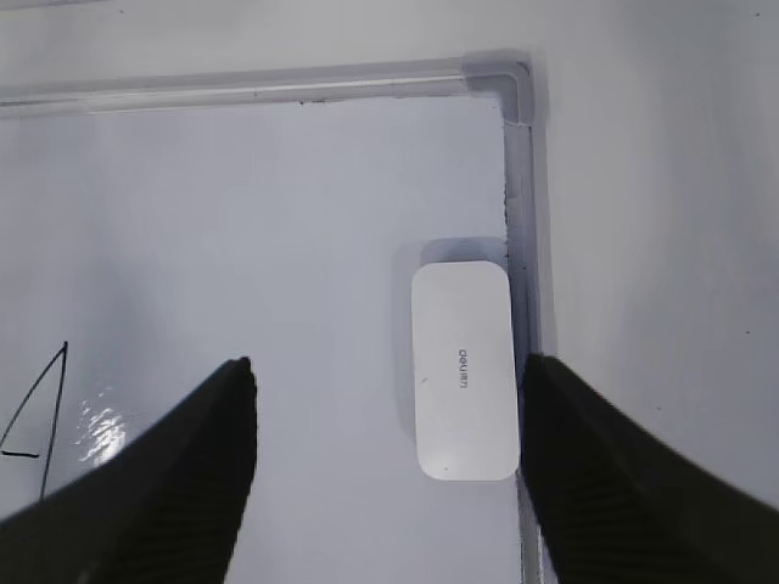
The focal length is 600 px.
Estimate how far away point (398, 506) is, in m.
0.385
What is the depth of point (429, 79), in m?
0.423
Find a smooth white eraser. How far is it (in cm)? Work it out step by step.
Pixel: (460, 298)
Edges: (460, 263), (469, 479)
Span in pixels = √((469 - 460)² + (479 - 263)²) = 216 px
Real span ≈ 13.0 cm
Distance from the camera = focal length · real span / span in pixels = 600 · 13.0 / 216 = 36.1 cm
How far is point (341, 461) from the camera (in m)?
0.394
